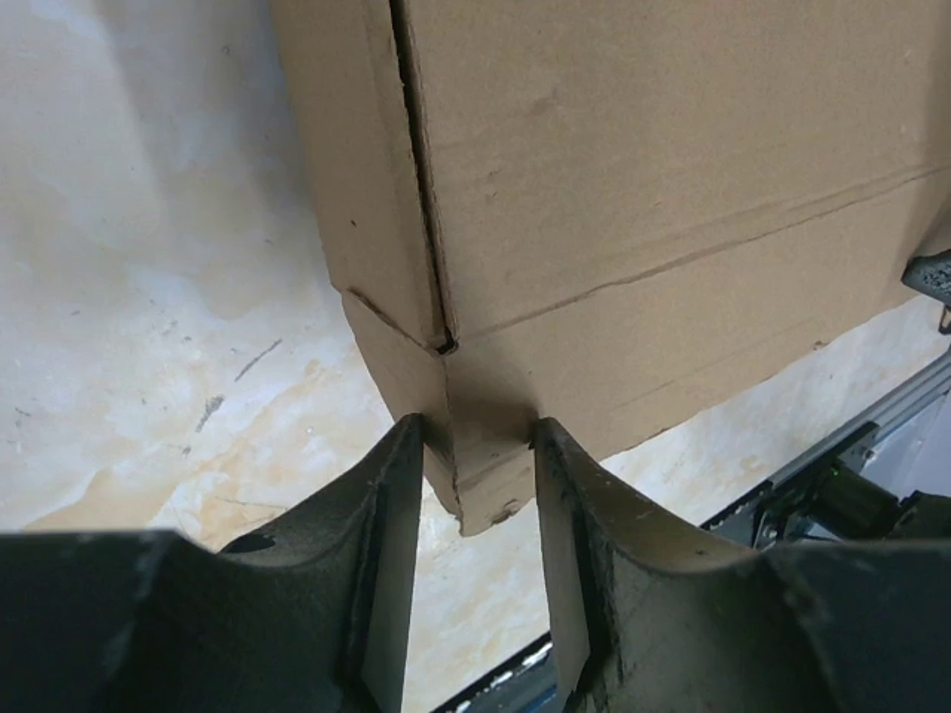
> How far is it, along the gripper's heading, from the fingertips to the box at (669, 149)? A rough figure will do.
About 4 centimeters.
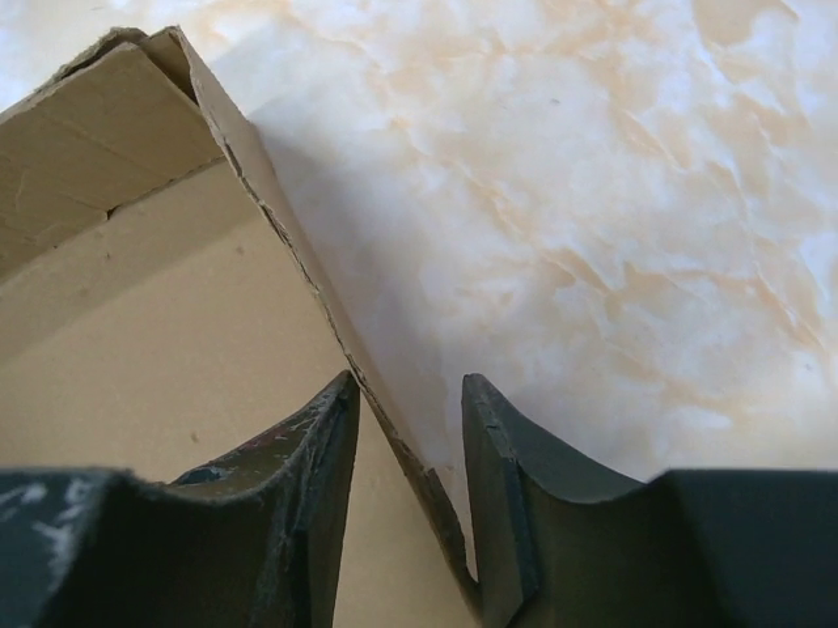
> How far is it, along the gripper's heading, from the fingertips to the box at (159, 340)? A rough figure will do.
About 3 centimeters.
